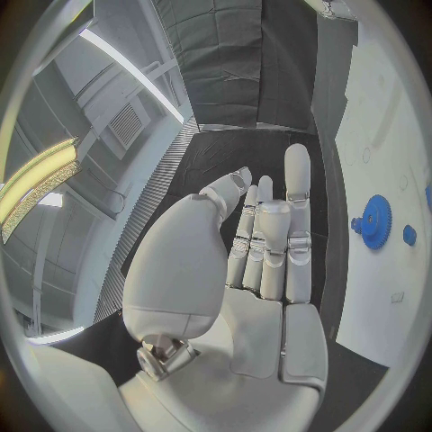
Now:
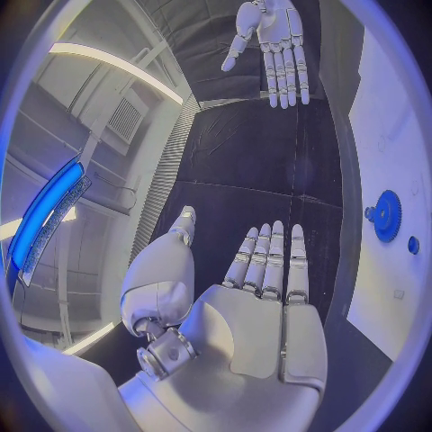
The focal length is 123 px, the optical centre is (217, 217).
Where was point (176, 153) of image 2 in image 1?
[170, 168]
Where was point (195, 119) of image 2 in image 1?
[193, 139]
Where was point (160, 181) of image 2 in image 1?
[151, 192]
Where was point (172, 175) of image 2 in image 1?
[163, 189]
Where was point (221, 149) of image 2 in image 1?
[214, 171]
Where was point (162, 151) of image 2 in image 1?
[157, 164]
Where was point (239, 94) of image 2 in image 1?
[237, 123]
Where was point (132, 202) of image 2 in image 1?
[120, 208]
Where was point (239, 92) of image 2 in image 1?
[237, 120]
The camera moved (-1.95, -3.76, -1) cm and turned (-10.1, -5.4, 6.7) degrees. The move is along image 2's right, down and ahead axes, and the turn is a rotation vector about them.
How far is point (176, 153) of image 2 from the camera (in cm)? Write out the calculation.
Same point in image 1: (170, 168)
Lens distortion: too large to triangulate
Depth by eye ≈ 132.5 cm
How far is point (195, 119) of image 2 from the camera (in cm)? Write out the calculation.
Same point in image 1: (193, 139)
Lens distortion: too large to triangulate
Depth by eye ≈ 130.5 cm
